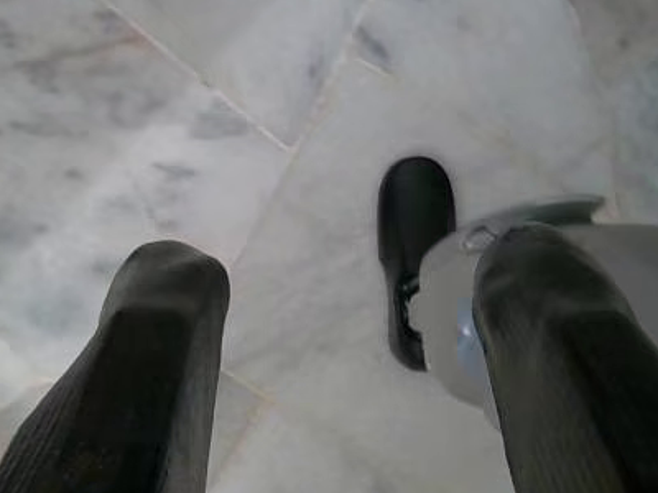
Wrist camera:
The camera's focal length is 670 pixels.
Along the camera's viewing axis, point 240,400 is 25.2 inches out.
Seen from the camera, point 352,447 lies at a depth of 25.3 inches.
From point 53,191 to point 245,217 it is 7.2 inches.
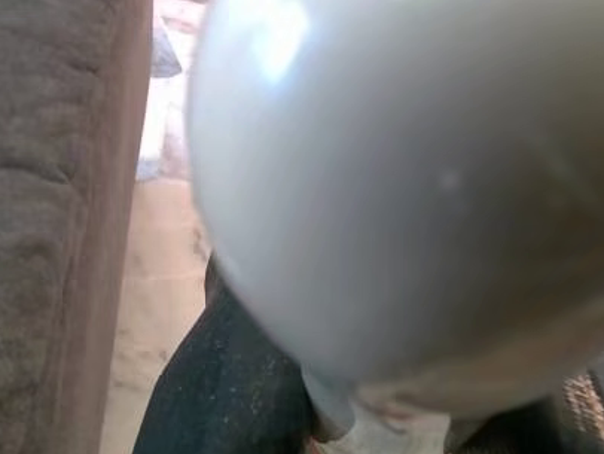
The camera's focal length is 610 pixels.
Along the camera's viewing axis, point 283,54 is 2.6 inches out.
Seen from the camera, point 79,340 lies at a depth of 13.7 inches.
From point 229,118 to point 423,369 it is 1.5 inches.
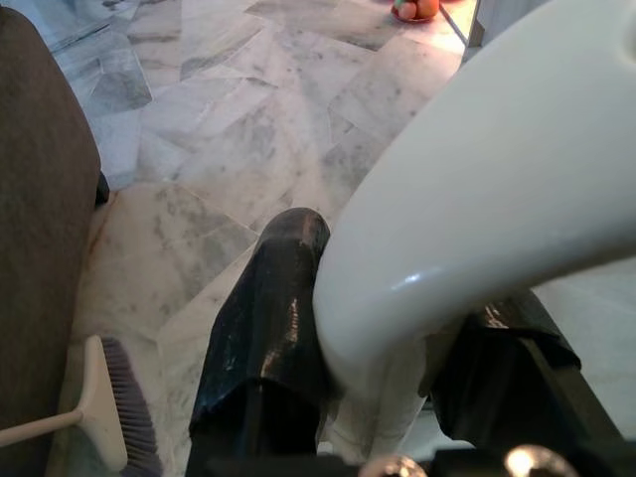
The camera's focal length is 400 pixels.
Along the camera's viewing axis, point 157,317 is 34.1 inches out.
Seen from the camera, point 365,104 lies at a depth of 46.5 inches.
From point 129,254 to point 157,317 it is 7.5 inches.
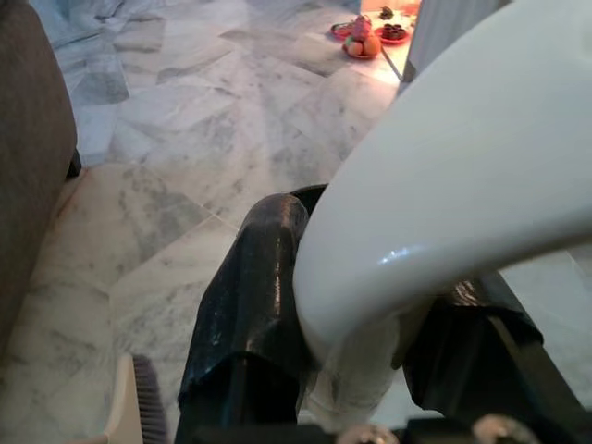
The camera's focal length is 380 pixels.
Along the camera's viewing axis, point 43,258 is 36.6 inches out.
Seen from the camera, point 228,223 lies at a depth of 39.4 inches.
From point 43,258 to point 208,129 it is 24.2 inches.
